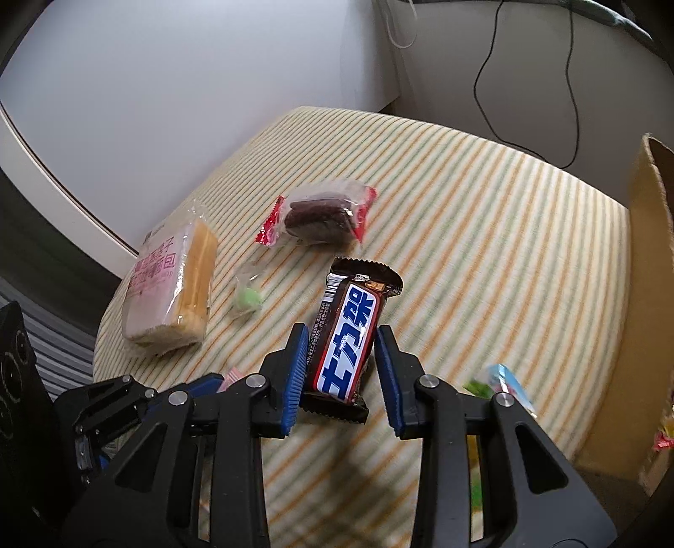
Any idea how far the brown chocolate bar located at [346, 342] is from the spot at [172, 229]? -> Around 16.2 cm, point to point.
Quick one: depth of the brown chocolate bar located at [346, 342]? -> The depth is 10.7 cm.
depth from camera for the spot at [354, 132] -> About 24.1 cm from the camera.
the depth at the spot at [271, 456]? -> 11.0 cm.
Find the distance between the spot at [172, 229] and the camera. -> I'd say 17.4 cm.
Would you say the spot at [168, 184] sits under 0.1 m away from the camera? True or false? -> false
